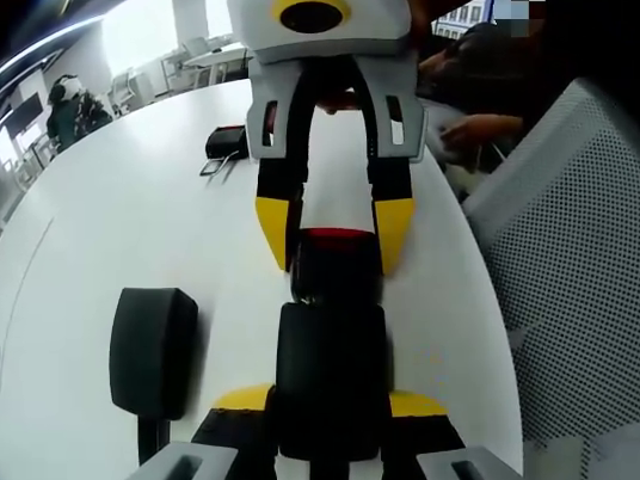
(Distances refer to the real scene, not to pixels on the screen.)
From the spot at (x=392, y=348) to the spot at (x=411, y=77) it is 5.9 inches.
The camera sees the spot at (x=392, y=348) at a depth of 5.1 inches.
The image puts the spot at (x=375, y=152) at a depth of 4.9 inches.
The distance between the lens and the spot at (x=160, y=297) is 4.6 inches.
